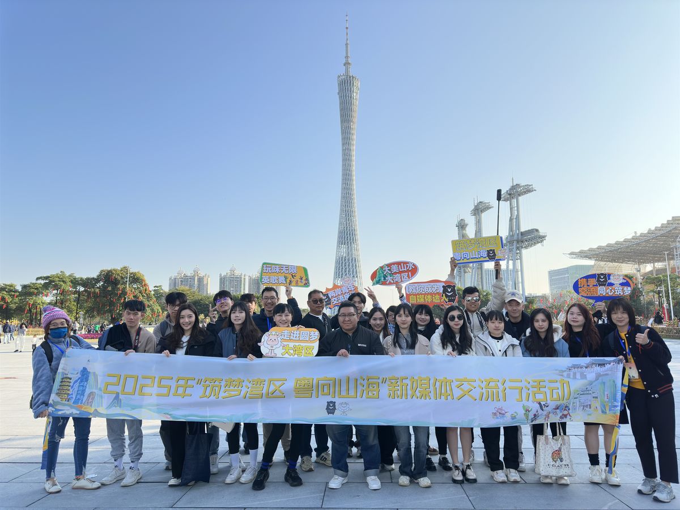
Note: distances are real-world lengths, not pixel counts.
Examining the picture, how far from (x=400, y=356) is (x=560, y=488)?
5.49 feet

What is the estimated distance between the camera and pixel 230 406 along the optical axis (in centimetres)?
404

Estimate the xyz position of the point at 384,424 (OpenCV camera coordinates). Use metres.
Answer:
(0.40, 1.50, 3.90)

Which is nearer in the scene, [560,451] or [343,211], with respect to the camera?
[560,451]

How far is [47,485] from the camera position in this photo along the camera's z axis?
3750mm

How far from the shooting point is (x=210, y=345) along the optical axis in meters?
4.28

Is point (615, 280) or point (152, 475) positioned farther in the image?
point (615, 280)

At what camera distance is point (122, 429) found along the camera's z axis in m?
4.07

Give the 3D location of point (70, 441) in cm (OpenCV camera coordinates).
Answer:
(-329, 227, 536)

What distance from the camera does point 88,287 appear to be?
41.1m

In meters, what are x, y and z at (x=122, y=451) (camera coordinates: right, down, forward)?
(-2.03, 1.84, 4.09)

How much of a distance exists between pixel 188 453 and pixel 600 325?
158 inches

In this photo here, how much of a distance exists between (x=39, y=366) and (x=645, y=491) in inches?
206

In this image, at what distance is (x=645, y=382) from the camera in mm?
3635

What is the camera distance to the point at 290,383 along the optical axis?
4062 millimetres

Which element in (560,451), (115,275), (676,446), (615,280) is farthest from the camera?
(115,275)

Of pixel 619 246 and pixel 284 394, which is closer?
pixel 284 394

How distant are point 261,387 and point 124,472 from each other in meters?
1.51

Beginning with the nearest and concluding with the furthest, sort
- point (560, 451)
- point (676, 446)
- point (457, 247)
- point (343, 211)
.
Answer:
1. point (560, 451)
2. point (676, 446)
3. point (457, 247)
4. point (343, 211)

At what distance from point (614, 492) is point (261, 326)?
3533 mm

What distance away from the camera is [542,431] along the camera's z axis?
13.1ft

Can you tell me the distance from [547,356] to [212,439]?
131 inches

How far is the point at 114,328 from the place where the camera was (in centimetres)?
430
